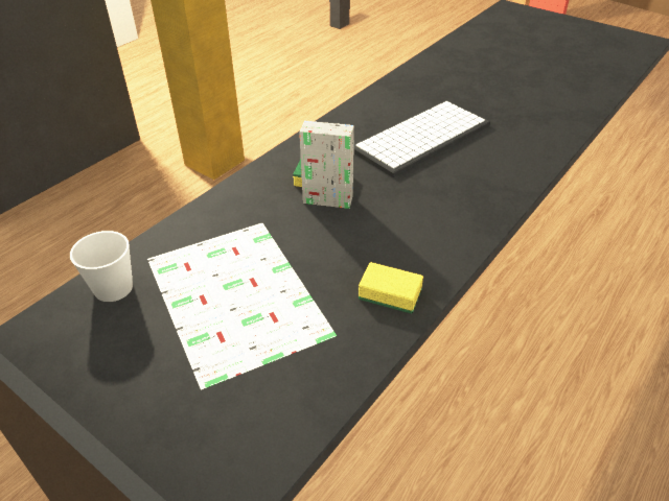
How far is the cup at (x=100, y=254) from the sponge at (x=390, y=287) (cm)? No need to be exact. 46 centimeters
How far is the keyboard at (x=419, y=138) from the spot at pixel (x=221, y=213) (cm)? No need to be exact. 45 centimeters
How far is the spot at pixel (x=323, y=135) from the spot at pixel (x=373, y=285) (cm)? No need to be exact. 28 centimeters
How far is the spot at pixel (x=340, y=402) from the spot at pixel (x=394, y=171) (cm)? No need to be exact. 53 centimeters
